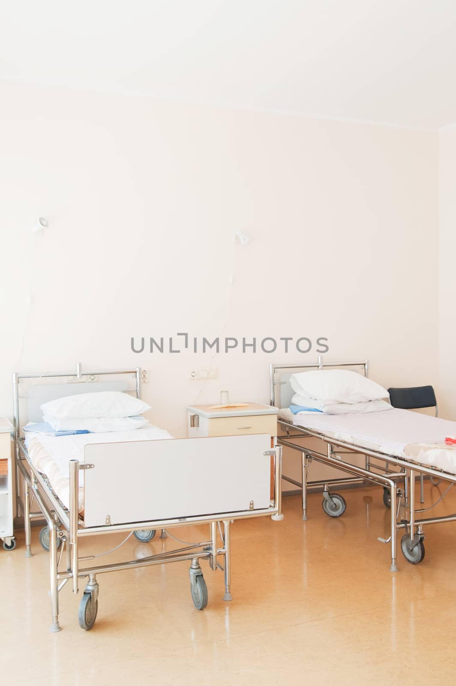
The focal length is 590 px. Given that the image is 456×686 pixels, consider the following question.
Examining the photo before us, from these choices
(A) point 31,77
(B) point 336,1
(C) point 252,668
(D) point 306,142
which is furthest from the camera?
(D) point 306,142

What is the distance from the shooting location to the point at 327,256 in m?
4.89

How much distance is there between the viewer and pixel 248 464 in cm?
256

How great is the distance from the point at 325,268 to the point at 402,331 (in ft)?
3.02

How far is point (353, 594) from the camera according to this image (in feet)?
9.61

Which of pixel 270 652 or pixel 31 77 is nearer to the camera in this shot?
pixel 270 652

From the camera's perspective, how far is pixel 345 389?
4.34m

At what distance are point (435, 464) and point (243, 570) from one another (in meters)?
1.18

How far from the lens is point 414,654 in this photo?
7.75 feet

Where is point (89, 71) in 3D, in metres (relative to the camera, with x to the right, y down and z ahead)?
(-0.93, -1.81, 3.96)

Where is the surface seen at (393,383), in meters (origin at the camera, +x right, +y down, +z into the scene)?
(1.43, 0.35, 5.12)

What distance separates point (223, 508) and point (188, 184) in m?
2.72

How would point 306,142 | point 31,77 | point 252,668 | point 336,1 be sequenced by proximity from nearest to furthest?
1. point 252,668
2. point 336,1
3. point 31,77
4. point 306,142

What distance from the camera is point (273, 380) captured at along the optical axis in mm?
4656

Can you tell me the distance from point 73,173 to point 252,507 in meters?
2.75

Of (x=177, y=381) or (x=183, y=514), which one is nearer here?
(x=183, y=514)

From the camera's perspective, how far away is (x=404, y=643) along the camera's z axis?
2.44 metres

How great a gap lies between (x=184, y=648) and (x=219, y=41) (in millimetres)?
3277

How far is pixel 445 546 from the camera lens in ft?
11.8

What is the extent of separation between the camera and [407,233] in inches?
203

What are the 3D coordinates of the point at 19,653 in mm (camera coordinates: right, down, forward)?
(-842, 1257, 2400)

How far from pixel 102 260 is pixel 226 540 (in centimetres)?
226
